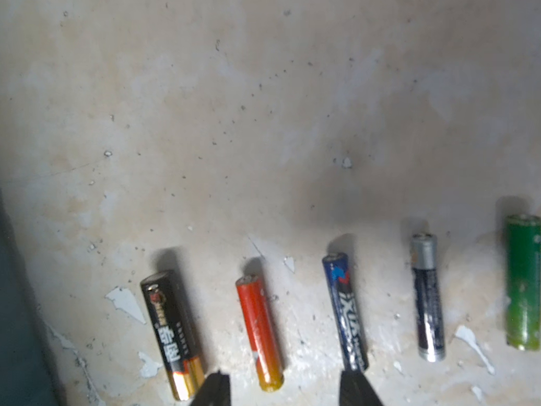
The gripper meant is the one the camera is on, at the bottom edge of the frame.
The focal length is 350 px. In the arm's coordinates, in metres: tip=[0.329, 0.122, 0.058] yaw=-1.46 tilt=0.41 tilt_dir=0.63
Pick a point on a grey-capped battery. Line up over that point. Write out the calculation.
Grey-capped battery: pixel (423, 242)
Spot straight below the gripper: (306, 314)
Gap right in the picture ~ 0.041 m
Gap up in the picture ~ 0.032 m
Picture right, in the arm's axes = (cos(yaw), sin(yaw)) = (cos(-1.46), sin(-1.46)) = (0.111, -0.994)
Picture up, in the arm's axes = (-sin(yaw), cos(yaw)) = (0.994, 0.111)
Move = gap right * picture right + gap up * picture up = 0.041 * (0.111, -0.994) + 0.032 * (0.994, 0.111) = (0.036, -0.037) m
New position = tip + move = (0.329, 0.122) + (0.036, -0.037) = (0.365, 0.085) m
Distance to move = sqrt(0.036**2 + (-0.037)**2) = 0.052 m
Lined up to begin with (within 0.02 m)? 0.052 >= 0.02, so no
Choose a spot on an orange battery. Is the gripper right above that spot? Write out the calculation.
Orange battery: pixel (249, 283)
Spot straight below the gripper: (306, 314)
Gap right in the picture ~ -0.022 m
Gap up in the picture ~ 0.013 m
Picture right, in the arm's axes = (cos(yaw), sin(yaw)) = (cos(-1.46), sin(-1.46)) = (0.111, -0.994)
Picture up, in the arm's axes = (-sin(yaw), cos(yaw)) = (0.994, 0.111)
Move = gap right * picture right + gap up * picture up = -0.022 * (0.111, -0.994) + 0.013 * (0.994, 0.111) = (0.010, 0.023) m
New position = tip + move = (0.329, 0.122) + (0.010, 0.023) = (0.339, 0.145) m
Distance to move = sqrt(0.010**2 + 0.023**2) = 0.025 m
Lined up (within 0.02 m)? 0.025 >= 0.02, so no
